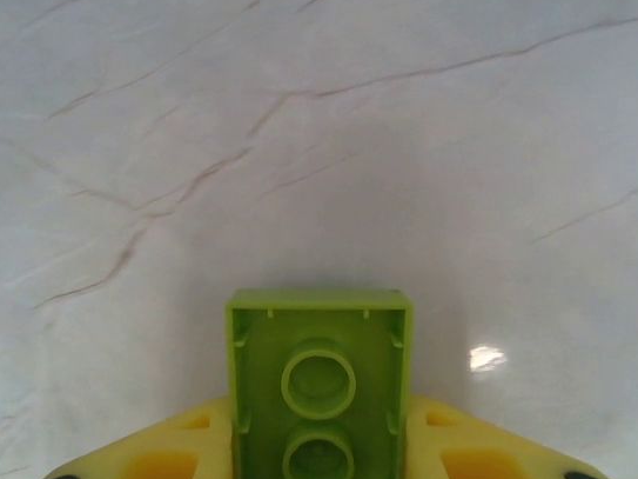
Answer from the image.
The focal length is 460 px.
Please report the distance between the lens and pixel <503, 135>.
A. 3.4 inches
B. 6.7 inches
A.
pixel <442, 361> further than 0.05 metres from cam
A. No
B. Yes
B.
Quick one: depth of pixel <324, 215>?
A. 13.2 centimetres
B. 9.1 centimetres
B.
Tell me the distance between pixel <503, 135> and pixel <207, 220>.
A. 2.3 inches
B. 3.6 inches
A.
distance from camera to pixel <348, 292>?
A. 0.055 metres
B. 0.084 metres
B.
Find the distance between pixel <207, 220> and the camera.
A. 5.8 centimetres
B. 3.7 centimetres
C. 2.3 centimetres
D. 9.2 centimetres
D.
